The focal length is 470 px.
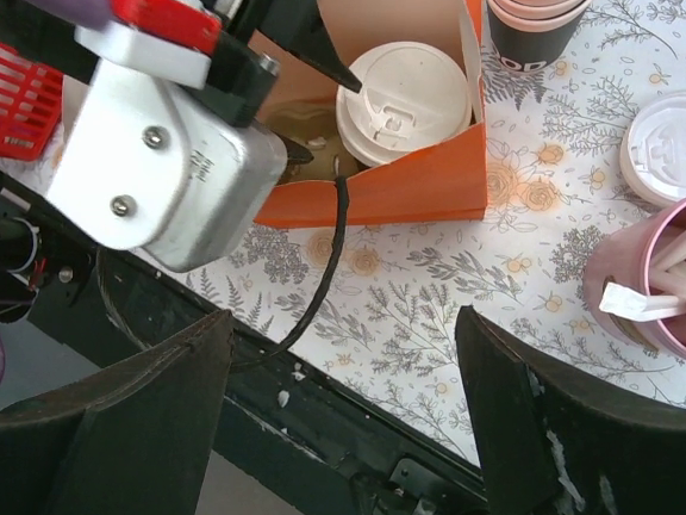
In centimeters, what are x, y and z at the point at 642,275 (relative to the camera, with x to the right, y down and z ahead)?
(16.7, 1.0, 25.7)

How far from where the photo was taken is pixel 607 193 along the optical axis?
1.325ft

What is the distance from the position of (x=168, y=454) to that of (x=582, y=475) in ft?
0.256

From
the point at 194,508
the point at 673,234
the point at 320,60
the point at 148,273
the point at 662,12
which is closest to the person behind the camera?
the point at 194,508

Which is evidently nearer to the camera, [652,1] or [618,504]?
[618,504]

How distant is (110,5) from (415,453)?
1.403 ft

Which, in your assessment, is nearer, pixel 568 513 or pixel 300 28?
pixel 568 513

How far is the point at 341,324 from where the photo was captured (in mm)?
460

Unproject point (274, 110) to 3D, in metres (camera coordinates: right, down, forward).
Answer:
(-0.064, -0.138, 0.442)

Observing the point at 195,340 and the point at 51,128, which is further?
the point at 51,128

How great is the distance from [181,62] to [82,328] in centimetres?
54.0

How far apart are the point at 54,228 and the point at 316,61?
0.492 m

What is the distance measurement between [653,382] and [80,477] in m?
0.438

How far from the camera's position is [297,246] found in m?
0.480

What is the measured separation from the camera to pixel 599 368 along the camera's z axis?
0.393 meters

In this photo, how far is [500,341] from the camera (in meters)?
0.112

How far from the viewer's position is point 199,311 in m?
0.509

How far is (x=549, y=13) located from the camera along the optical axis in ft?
1.046

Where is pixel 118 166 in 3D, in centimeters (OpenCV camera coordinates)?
(-5.4, -2.2, 11.3)

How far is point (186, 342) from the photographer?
0.364 ft

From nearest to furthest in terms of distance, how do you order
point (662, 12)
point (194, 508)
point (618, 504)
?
point (618, 504) < point (194, 508) < point (662, 12)

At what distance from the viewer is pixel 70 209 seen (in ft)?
0.393

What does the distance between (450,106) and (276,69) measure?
20.6cm
